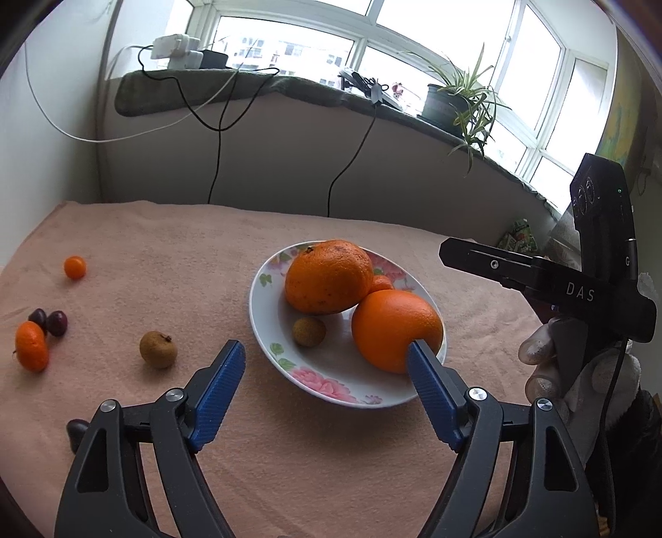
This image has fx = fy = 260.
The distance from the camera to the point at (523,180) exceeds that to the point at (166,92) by 32.9 cm.
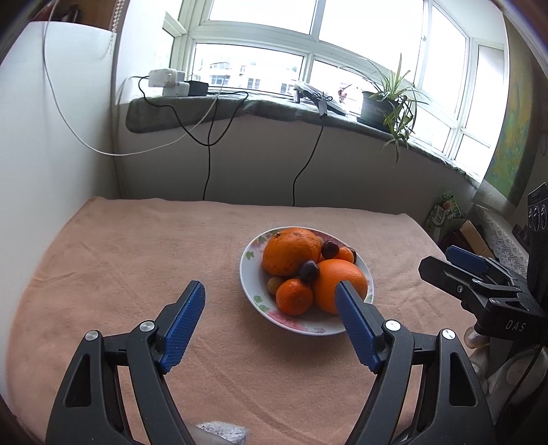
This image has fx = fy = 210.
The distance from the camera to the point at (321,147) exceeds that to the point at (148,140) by 8.3 cm.
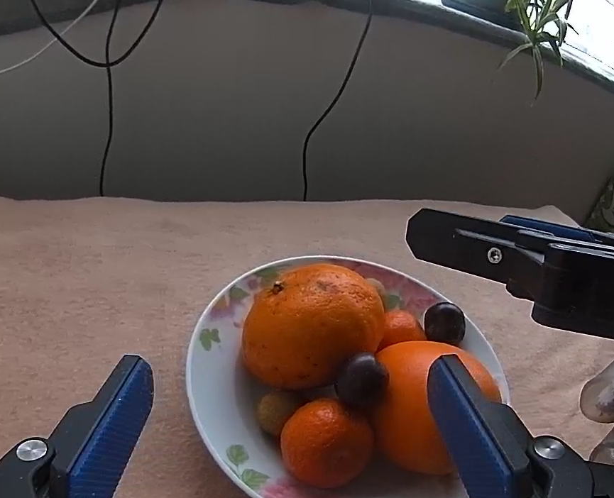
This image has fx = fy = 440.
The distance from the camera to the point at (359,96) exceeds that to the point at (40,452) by 42.0 cm.
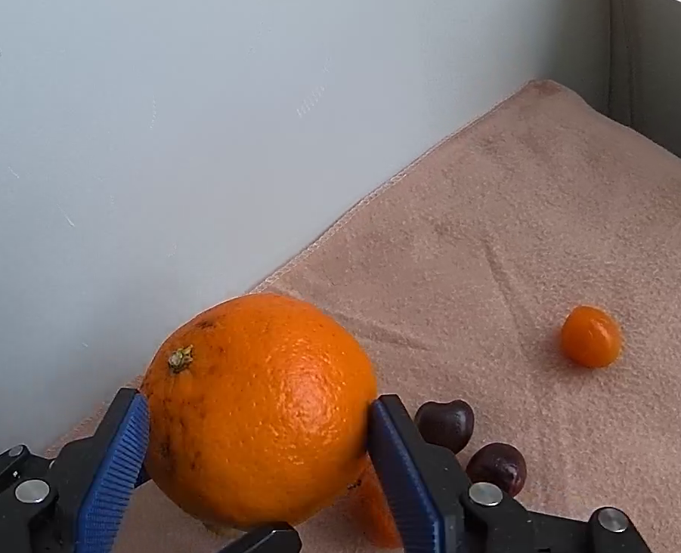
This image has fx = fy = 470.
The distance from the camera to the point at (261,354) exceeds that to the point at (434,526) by 3.9 cm.
